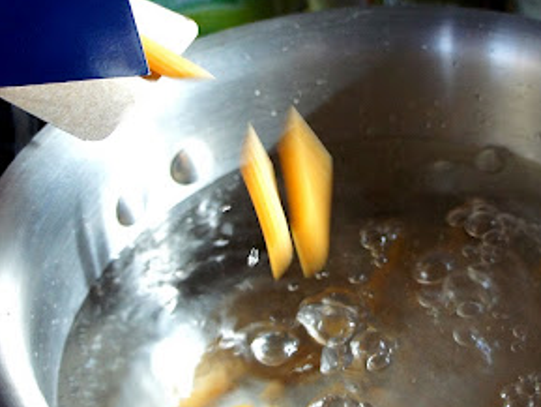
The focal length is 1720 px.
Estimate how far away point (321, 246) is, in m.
0.60
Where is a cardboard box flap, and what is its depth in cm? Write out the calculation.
Location: (102, 92)
Edge pixels: (43, 120), (193, 21)
Size in the image = √((193 - 43)² + (120 - 21)²) = 180 px
True size ≈ 5.1 cm
Distance from the camera = focal length · true size / size in the image = 1720 · 5.1 / 180 = 48.7 cm
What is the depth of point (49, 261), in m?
0.56
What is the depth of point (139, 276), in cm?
59.8
